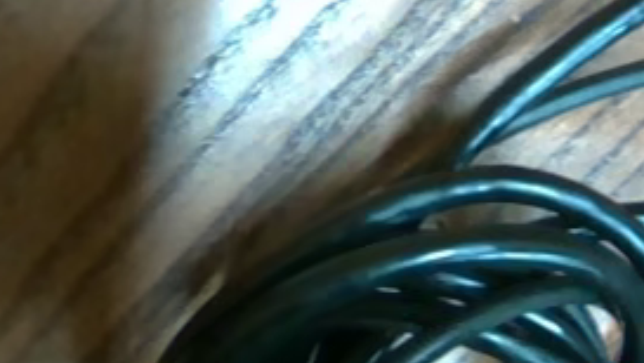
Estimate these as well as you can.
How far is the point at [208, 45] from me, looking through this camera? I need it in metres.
0.107

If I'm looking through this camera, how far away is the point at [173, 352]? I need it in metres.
0.096

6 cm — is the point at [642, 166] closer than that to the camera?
No

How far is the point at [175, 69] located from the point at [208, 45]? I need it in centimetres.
0.6

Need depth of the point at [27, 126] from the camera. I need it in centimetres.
10.3

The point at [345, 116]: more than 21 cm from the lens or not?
No

